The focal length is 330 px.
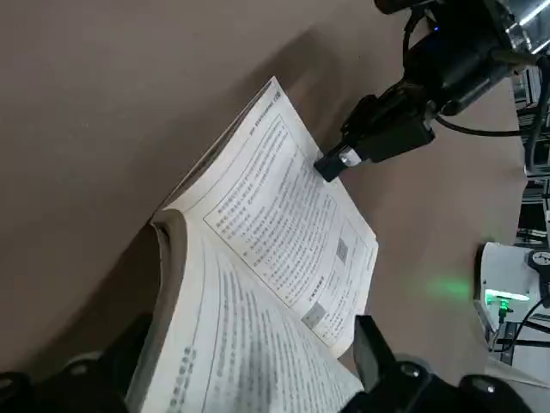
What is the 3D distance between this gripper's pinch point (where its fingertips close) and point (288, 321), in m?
0.07

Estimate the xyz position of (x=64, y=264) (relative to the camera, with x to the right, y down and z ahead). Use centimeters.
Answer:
(-11.9, 3.0, 18.5)

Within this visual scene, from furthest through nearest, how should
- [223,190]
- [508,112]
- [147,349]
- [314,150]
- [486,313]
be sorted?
1. [508,112]
2. [486,313]
3. [314,150]
4. [223,190]
5. [147,349]

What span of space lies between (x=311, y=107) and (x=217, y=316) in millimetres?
250

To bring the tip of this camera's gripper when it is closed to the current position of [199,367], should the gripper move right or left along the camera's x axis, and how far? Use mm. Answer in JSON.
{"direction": "left", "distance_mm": 23}

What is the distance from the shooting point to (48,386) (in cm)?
9.6

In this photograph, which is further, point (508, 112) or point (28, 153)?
point (508, 112)

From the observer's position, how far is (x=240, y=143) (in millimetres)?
259

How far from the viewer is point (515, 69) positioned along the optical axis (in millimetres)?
284

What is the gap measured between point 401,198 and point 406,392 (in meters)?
0.43

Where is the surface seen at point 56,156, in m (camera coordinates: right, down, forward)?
(-0.123, -0.031, 0.184)

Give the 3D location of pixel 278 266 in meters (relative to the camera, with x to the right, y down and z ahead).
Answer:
(0.002, 0.045, 0.274)

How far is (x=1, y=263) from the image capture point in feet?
0.55

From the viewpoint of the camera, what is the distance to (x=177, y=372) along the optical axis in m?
0.13

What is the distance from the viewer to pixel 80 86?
19.4cm

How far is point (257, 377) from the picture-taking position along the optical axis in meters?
0.16

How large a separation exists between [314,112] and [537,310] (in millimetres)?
671

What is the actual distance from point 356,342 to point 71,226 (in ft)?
0.54

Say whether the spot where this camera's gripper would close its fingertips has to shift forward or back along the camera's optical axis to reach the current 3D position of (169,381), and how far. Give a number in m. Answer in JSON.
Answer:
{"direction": "back", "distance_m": 0.035}

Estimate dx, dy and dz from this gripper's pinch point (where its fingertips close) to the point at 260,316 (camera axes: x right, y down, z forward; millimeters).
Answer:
(-1, 9, 32)

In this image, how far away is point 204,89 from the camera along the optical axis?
25.3 cm

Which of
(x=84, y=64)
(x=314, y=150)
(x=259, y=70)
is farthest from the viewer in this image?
(x=314, y=150)

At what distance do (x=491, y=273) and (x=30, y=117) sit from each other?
2.688 feet

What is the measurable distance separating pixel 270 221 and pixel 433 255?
405 mm

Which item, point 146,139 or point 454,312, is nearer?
point 146,139

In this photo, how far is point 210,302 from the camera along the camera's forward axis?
0.527 feet

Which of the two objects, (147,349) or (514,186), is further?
(514,186)
